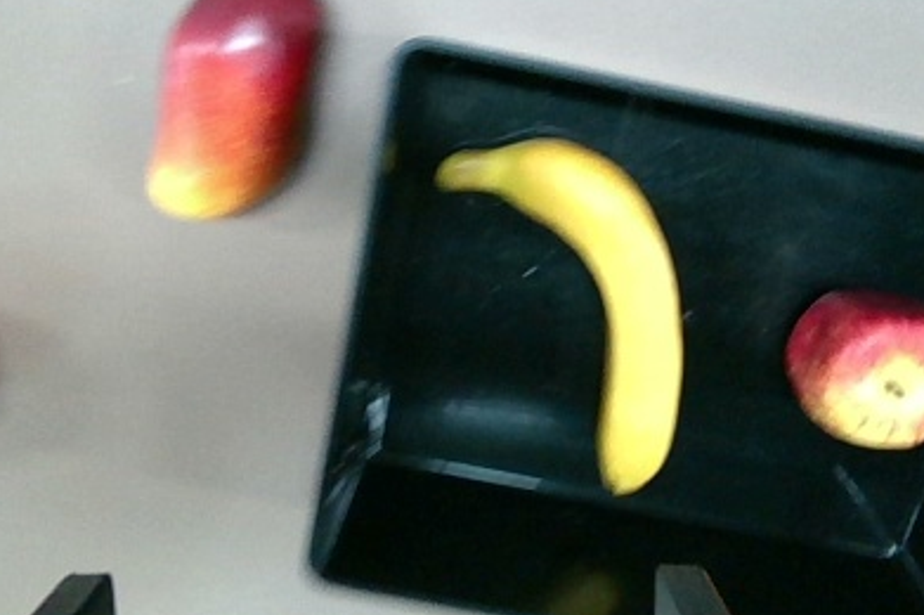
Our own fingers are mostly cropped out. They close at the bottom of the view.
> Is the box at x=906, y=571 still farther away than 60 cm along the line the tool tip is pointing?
No.
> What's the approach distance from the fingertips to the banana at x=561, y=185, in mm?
Around 244 mm.
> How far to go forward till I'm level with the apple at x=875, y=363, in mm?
Around 230 mm.
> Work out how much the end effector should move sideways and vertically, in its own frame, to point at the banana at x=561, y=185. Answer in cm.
Right by 5.9 cm, up by 6.7 cm.
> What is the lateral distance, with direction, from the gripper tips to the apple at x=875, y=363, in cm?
Right by 19.4 cm.
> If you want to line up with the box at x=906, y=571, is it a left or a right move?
Right.
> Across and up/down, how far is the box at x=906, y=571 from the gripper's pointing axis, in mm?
Right by 252 mm, down by 138 mm.
